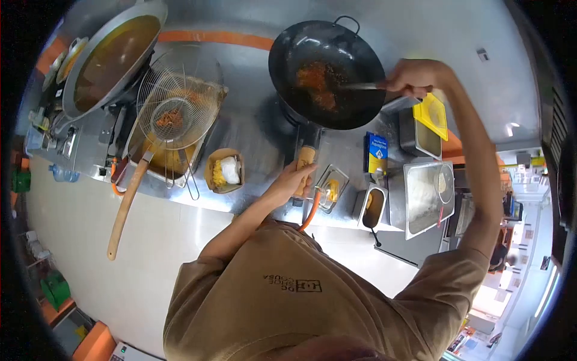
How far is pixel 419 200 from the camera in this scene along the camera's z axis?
844mm

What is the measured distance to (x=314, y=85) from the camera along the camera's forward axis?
0.57m

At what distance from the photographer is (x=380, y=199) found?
26.97 inches

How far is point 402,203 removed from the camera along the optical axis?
2.325 ft

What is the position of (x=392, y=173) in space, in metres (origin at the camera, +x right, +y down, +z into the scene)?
(0.462, -0.041, 0.767)

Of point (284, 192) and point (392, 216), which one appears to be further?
point (392, 216)

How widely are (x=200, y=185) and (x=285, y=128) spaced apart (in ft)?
1.26

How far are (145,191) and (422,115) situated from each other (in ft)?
4.12

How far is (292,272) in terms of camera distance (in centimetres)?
27.2

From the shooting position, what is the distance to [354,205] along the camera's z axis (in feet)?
2.44

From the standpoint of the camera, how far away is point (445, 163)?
0.82 metres

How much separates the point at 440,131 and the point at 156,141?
125.9 cm

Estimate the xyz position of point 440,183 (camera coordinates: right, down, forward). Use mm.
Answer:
(854, 4, 811)

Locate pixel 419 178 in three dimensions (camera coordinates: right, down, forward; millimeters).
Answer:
(706, -25, 854)

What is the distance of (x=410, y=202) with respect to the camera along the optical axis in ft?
2.71

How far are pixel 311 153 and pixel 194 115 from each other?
1.208 ft

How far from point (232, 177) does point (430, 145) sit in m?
1.06

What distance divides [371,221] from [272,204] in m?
0.48

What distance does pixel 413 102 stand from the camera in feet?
2.16
